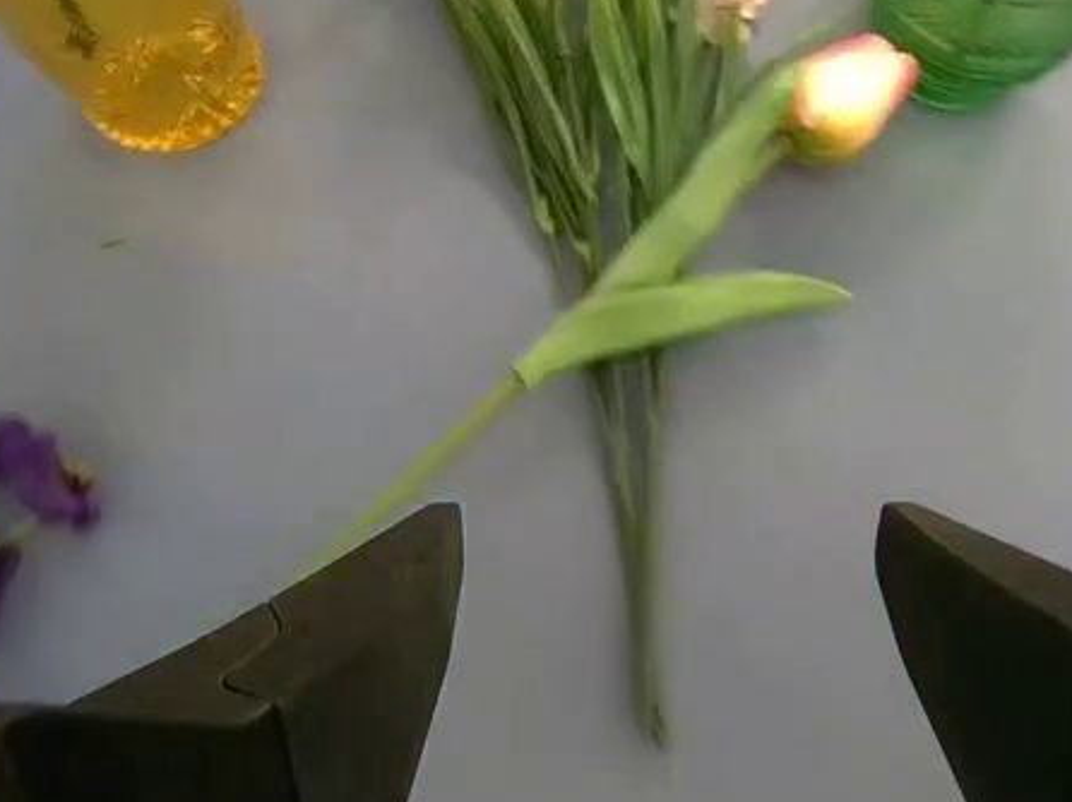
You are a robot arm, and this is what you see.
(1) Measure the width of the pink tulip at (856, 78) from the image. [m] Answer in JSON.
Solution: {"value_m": 0.031}
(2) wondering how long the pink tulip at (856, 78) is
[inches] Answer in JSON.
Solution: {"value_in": 1.8}
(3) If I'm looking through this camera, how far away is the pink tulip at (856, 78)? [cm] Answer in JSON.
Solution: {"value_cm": 23.4}
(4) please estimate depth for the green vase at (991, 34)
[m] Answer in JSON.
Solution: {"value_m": 0.226}
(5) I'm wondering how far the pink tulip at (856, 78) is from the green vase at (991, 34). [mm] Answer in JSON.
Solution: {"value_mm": 39}
